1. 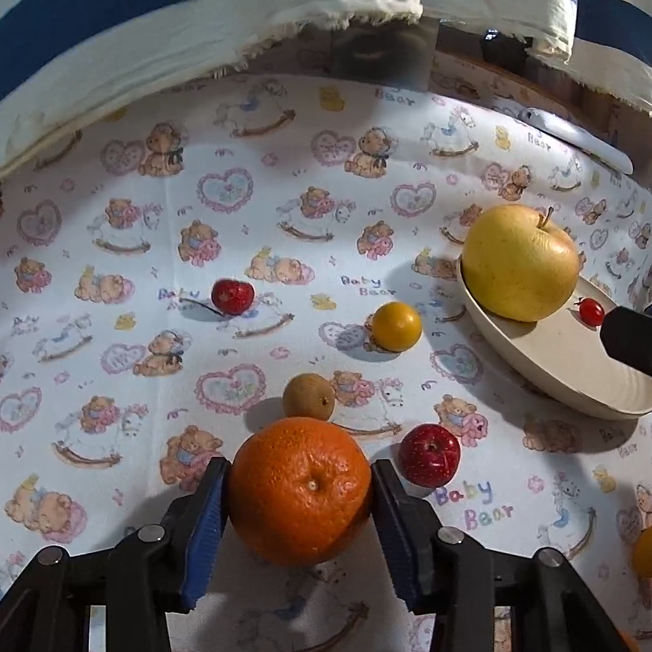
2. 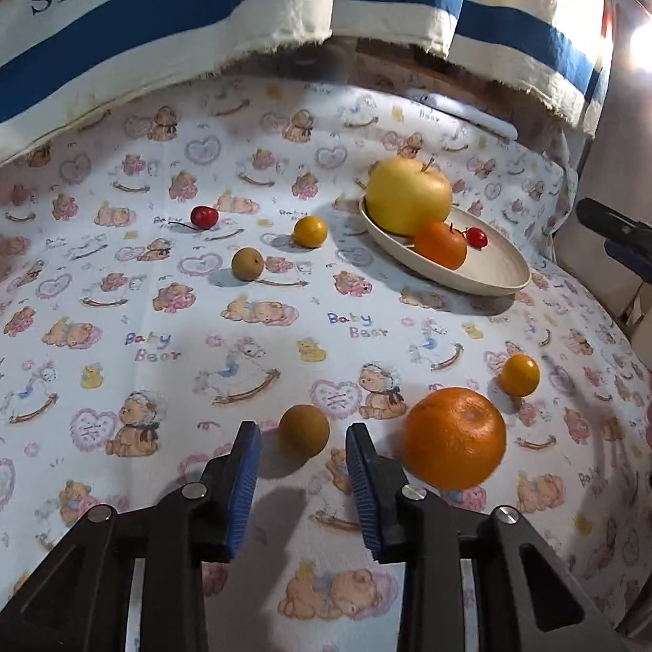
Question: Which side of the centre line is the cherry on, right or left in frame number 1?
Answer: right

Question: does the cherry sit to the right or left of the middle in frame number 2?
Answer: left

